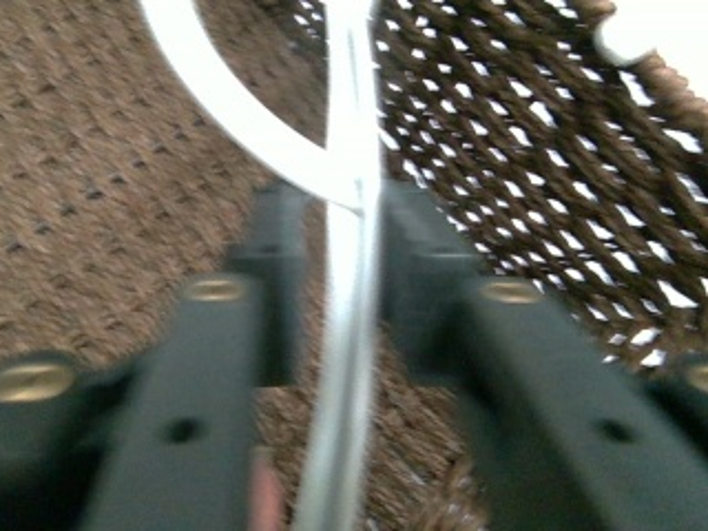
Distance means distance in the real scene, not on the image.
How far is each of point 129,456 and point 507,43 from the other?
0.16 meters

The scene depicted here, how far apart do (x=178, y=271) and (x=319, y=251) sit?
0.06 m

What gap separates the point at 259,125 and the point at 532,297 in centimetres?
6.1

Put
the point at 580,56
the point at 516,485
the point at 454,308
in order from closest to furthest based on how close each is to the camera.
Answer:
the point at 516,485 → the point at 454,308 → the point at 580,56

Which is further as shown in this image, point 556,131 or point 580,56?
point 556,131

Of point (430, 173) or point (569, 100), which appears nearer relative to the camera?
point (569, 100)

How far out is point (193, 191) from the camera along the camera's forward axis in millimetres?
203

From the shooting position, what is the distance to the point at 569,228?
183mm

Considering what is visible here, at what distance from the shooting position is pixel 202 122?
214 mm

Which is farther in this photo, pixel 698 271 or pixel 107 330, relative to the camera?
pixel 107 330

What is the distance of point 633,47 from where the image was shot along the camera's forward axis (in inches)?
5.20

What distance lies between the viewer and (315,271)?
0.21m

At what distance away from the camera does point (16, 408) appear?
5.2 cm

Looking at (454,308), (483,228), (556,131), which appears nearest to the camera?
(454,308)

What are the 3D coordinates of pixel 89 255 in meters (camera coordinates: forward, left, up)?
(0.183, 0.106, 0.004)

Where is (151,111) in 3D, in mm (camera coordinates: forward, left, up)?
(206, 91, 69)

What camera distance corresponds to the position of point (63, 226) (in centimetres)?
18.2

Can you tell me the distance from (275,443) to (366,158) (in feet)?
0.42

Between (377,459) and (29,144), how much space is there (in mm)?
195

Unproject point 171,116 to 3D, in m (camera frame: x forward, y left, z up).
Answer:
(0.209, 0.083, 0.068)

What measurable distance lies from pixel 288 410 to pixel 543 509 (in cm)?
14.8

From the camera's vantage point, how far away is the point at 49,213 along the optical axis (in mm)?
182

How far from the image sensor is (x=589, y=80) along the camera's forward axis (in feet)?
0.47
